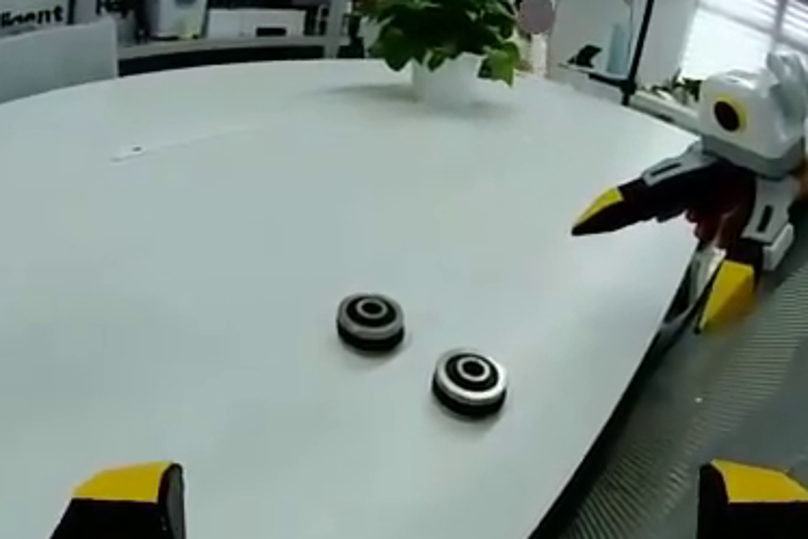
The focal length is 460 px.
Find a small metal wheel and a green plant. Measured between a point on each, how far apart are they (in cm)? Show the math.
Small metal wheel: at (371, 319), depth ≈ 27.5 cm
Green plant: at (434, 20), depth ≈ 82.5 cm
Gap in the image plane ≈ 51.5 cm
Depth gap = 82.5 − 27.5 = 55.0 cm
Distance = √(gap in the image plane² + depth gap²) = √(51.5² + 55.0²) = 75.3 cm
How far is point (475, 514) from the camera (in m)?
0.196
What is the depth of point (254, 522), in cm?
16.5
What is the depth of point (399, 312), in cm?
28.8
